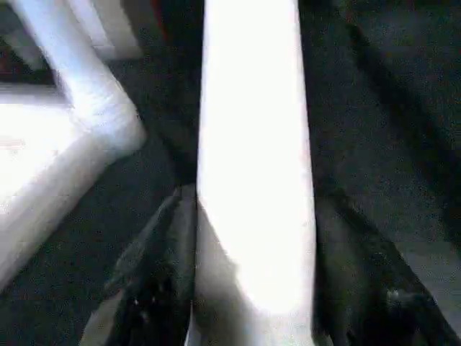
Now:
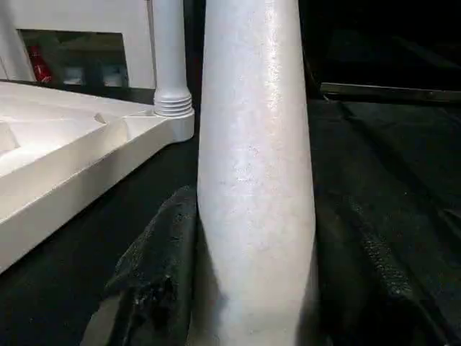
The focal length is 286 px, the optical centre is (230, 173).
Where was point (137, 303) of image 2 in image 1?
on the gripper
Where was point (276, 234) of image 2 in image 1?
moved
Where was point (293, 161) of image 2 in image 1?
moved
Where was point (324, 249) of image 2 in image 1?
on the gripper
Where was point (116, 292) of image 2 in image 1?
on the gripper
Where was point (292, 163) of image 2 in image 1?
moved
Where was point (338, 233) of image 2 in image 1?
on the gripper
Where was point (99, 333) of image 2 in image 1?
on the gripper
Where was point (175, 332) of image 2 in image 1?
on the gripper
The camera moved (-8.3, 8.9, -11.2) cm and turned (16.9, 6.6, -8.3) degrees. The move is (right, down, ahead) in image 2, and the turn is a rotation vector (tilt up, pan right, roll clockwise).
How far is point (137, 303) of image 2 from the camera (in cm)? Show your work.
Match in image 1: it moves with the camera, so can't triangulate
Estimated depth: about 5.5 cm
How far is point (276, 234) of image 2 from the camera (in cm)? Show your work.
Match in image 1: it moved, so can't triangulate
Estimated depth: about 8.5 cm
